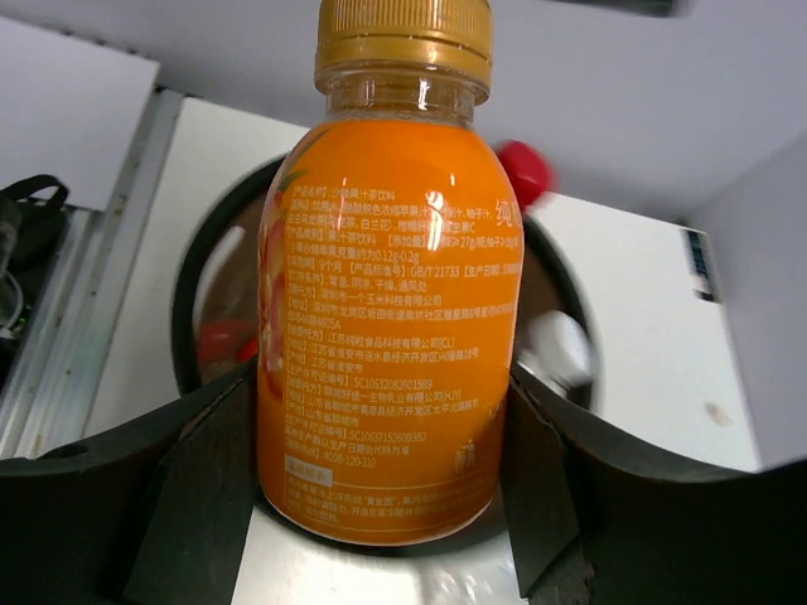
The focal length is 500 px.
<question>In centimeters, what are the coordinates of the bottle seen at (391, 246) in a camera-aligned frame (x right, y forward, z up) whose origin is the gripper's fingertip point?</question>
<answer>(0.4, -5.3, 2.9)</answer>
